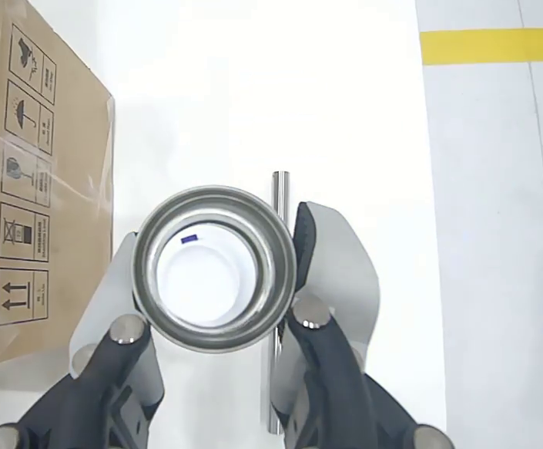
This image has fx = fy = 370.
camera range to the surface at (415, 109) (mm): 352
the surface at (446, 86) depth (mm): 994
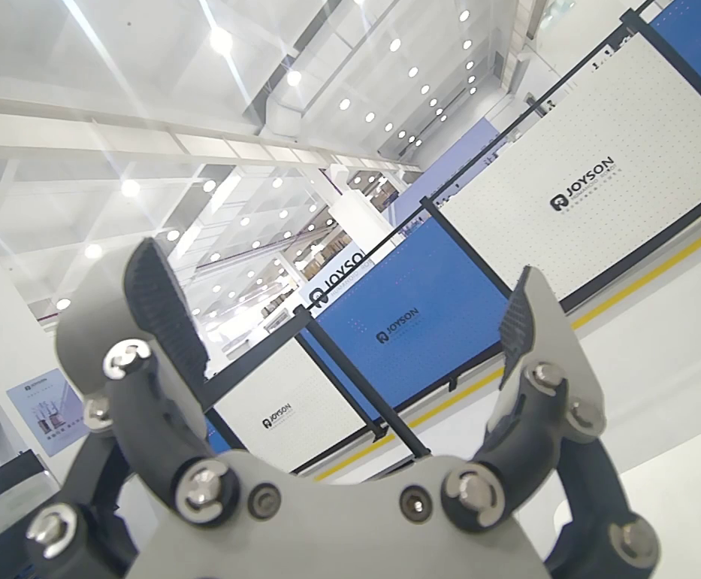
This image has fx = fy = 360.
camera range to the surface at (225, 172) (mm): 10051
the surface at (542, 192) depth (mm): 2169
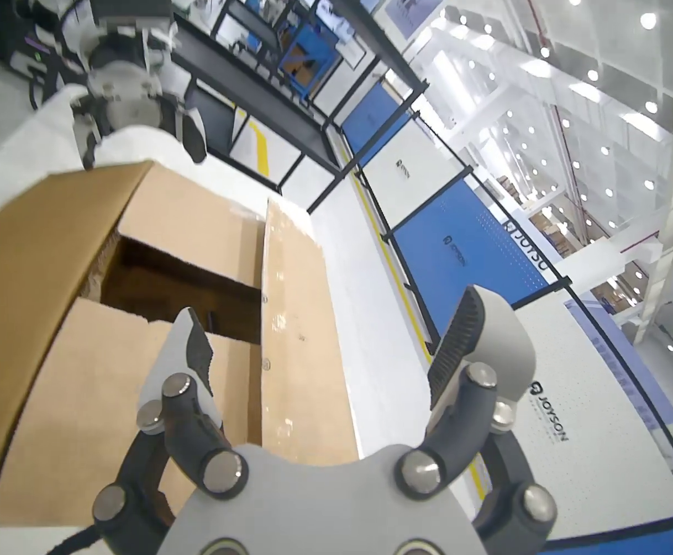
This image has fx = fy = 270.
camera range to the surface at (184, 444) (mm): 65
the surface at (167, 223) depth (mm): 231
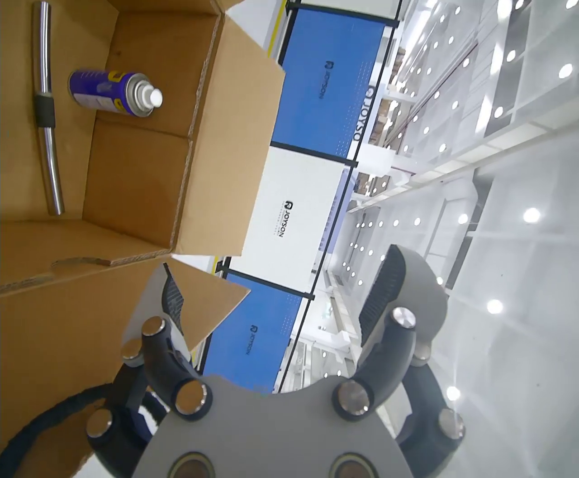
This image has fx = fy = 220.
camera range to the surface at (271, 198) (mm): 2447
the surface at (303, 158) depth (mm): 2349
